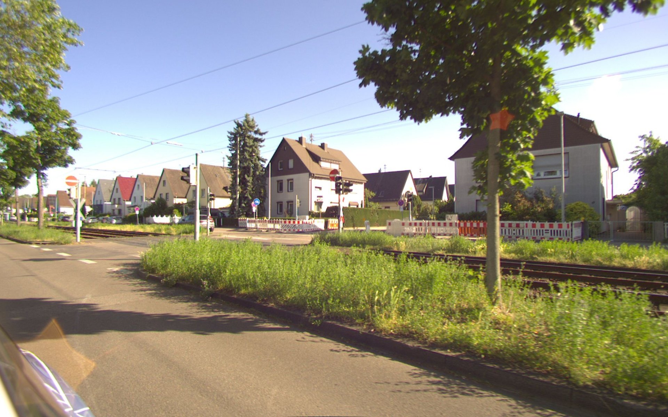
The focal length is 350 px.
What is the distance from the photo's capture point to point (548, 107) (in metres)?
4.26

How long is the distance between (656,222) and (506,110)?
19752mm

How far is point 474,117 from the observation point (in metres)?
4.45

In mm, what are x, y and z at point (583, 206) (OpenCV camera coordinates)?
(15921, -45, 21730)

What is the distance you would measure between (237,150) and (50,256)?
104 ft

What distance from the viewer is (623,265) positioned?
938 cm

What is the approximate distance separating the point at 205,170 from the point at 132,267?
175 ft

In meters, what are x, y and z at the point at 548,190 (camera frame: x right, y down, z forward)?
(16.11, -1.20, 25.47)

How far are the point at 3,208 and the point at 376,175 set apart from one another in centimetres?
5411

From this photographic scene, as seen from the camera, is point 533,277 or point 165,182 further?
point 165,182

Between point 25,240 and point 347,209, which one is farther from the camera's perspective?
point 347,209

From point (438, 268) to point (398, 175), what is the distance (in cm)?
5606

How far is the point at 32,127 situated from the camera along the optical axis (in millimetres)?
25125

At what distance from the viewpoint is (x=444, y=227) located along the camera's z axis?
886 inches

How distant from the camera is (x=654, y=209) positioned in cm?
1825

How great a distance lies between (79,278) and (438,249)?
38.0ft

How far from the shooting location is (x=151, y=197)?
76.3 metres

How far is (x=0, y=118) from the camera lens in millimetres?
14287

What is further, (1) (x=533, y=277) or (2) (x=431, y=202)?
(2) (x=431, y=202)

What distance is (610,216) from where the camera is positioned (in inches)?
1150

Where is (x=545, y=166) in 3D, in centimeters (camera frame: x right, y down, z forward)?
(1612, -298, 2581)

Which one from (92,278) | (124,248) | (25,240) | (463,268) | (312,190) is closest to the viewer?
(92,278)

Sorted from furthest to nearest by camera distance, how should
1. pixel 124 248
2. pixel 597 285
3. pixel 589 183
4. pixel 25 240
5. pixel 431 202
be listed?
pixel 431 202 > pixel 589 183 > pixel 25 240 > pixel 124 248 > pixel 597 285
